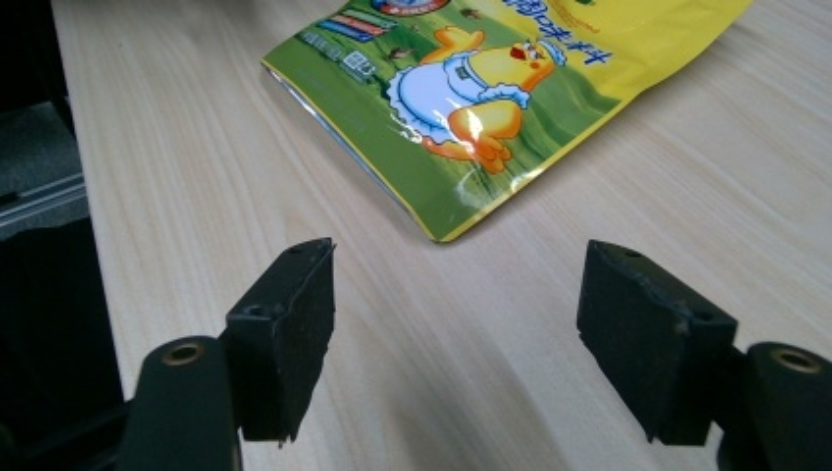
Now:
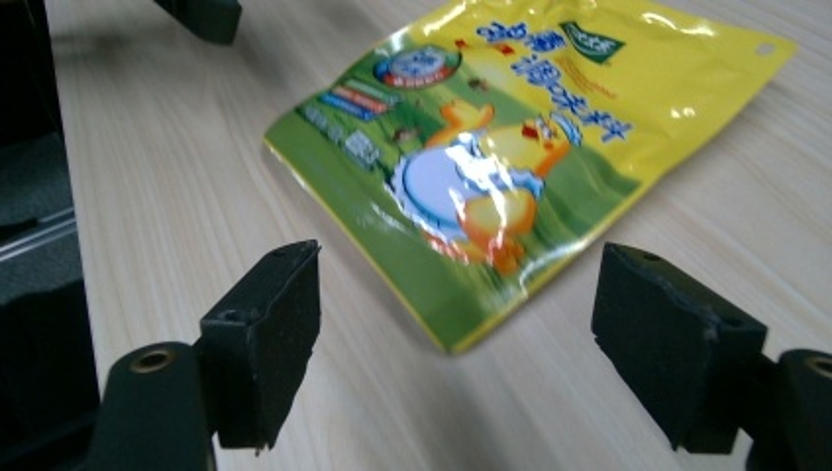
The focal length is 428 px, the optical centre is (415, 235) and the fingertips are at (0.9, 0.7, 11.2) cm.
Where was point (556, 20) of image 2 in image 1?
out of view
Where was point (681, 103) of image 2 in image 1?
[659, 36]
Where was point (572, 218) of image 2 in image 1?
[555, 129]
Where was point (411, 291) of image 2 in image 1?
[403, 187]
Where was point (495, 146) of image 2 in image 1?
[485, 63]
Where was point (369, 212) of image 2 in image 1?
[365, 119]
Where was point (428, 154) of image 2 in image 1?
[423, 68]
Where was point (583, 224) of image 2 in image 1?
[565, 134]
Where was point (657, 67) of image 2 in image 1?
[638, 7]
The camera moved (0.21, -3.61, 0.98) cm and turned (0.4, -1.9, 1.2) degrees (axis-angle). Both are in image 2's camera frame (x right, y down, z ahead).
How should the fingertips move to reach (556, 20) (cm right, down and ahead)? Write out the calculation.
Match in image 1: out of view, so can't triangulate
Depth by eye ≈ 22.1 cm
Right of the camera = (x - centre x) * depth / focal length = (556 - 415) * 22.1 / 428 = 7.3 cm
Down from the camera = (y - centre y) * depth / focal length = (20 - 235) * 22.1 / 428 = -11.1 cm
From the fingertips = (right, down, depth) - fingertips = (7.3, -11.1, 22.1) - (0.9, 0.7, 11.2) = (6.4, -11.8, 10.9) cm
Between the fingers? no
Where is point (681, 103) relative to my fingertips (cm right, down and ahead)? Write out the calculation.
Match in image 1: (659, 36)
Lens distortion: small
Without the rotation = (659, 36) rotated by (-0.4, 1.9, -1.2) degrees = (673, 30)
Parallax in y = 30 - 103 = -73 px
Pixels from centre = 30 - 235 = -205 px
Depth = (focal length * move down - pixels from centre * move ahead) / parallax = (428 * (-3.61) - (-205) * 0.98) / (-73) = (-1545.08 - (-200.9)) / (-73) = -1344.18 / (-73) = 18.4 cm
Right of the camera = (x - centre x) * depth / focal length = (681 - 415) * 18.4 / 428 = 11.4 cm
Down from the camera = (y - centre y) * depth / focal length = (103 - 235) * 18.4 / 428 = -5.7 cm
From the fingertips = (right, down, depth) - fingertips = (11.4, -5.7, 18.4) - (0.9, 0.7, 11.2) = (10.5, -6.4, 7.2) cm
Between the fingers? no
